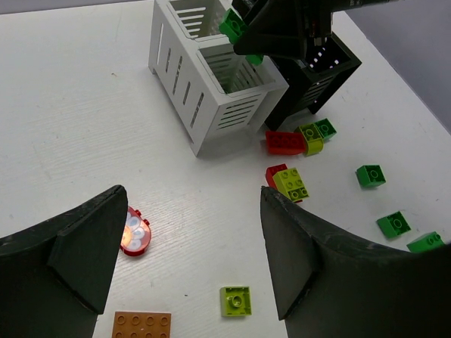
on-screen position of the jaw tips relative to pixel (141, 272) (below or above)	above
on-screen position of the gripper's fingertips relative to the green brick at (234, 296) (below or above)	above
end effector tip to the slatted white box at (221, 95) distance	21.8 cm
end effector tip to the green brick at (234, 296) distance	26.1 cm
